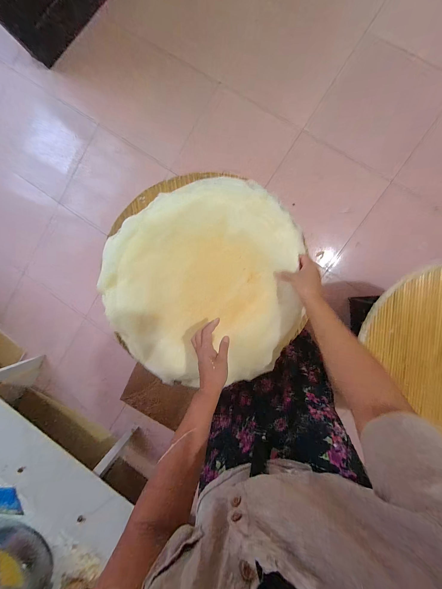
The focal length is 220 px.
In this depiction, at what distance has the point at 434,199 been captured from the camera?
1.063 metres

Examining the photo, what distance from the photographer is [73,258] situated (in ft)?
5.129

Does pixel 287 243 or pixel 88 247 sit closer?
pixel 287 243

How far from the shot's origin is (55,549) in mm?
762

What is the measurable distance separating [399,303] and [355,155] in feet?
2.517

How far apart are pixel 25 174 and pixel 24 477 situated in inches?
63.70

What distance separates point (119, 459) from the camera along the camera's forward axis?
1.243 metres

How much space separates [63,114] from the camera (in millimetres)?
1454

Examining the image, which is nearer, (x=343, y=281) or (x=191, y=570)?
(x=191, y=570)

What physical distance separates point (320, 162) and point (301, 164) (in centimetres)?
9.0

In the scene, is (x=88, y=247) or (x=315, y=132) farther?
(x=88, y=247)

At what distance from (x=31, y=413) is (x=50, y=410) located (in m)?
0.092

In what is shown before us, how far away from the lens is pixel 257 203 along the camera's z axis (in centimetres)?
58.9

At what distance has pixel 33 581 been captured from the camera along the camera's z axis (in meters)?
0.728

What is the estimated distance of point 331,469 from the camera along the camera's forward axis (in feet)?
1.545

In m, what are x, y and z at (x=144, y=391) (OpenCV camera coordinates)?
(-0.460, 0.584, 1.341)

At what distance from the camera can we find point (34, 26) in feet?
3.776

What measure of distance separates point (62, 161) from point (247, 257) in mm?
1435

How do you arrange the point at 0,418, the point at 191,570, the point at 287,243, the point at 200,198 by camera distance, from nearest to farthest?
the point at 191,570 → the point at 287,243 → the point at 200,198 → the point at 0,418

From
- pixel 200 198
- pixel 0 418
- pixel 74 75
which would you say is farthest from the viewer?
pixel 74 75

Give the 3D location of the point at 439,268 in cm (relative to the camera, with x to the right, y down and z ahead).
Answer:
(60.3, -7.3, 61.5)

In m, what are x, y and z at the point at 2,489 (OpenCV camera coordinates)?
(-0.795, 0.708, 0.809)

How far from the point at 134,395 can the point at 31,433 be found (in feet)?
1.628
